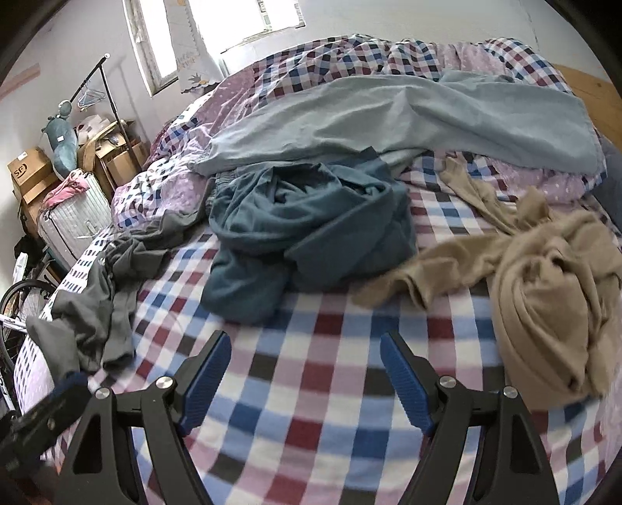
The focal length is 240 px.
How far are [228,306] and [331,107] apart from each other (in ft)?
1.55

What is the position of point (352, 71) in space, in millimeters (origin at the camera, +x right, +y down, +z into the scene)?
(121, -524, 462)

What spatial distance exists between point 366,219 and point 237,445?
22.0 centimetres

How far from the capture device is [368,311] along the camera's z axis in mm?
208

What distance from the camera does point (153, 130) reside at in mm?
1070

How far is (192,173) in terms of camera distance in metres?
0.50

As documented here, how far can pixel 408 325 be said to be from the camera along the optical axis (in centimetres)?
18.9

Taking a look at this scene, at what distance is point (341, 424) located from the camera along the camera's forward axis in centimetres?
14.8

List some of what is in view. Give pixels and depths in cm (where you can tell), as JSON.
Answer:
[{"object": "crumpled teal garment", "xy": [311, 229], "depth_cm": 20.9}, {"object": "pale blue trousers", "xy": [388, 121], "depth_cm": 38.9}, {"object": "tan garment", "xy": [544, 295]}]

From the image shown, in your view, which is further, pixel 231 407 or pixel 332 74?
pixel 332 74

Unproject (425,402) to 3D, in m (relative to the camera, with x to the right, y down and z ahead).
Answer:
(0.038, 0.042, 0.061)

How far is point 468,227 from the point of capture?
266mm

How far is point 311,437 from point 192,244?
1.200ft

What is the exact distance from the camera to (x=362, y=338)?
0.630 feet

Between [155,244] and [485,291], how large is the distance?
504 mm

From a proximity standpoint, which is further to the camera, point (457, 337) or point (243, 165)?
point (243, 165)

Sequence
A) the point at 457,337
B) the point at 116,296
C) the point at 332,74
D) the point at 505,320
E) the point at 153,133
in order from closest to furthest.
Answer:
the point at 505,320
the point at 457,337
the point at 116,296
the point at 332,74
the point at 153,133

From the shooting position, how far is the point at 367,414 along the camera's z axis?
0.489 feet
